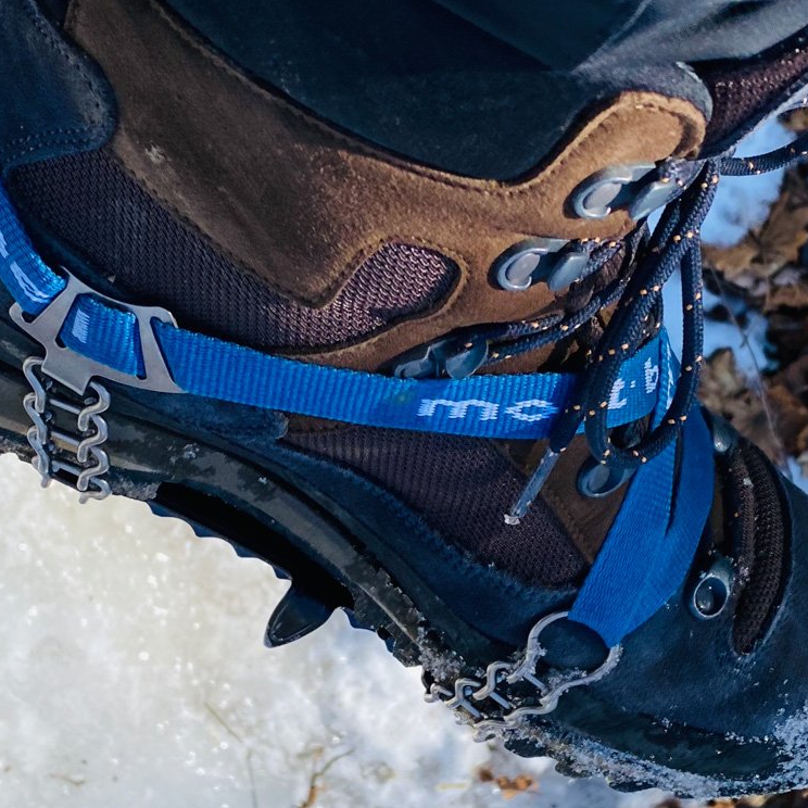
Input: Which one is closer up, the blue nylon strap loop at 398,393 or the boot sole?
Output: blue nylon strap loop
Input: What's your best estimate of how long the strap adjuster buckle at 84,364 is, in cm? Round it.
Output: 4
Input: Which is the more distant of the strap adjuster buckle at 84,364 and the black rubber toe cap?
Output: black rubber toe cap
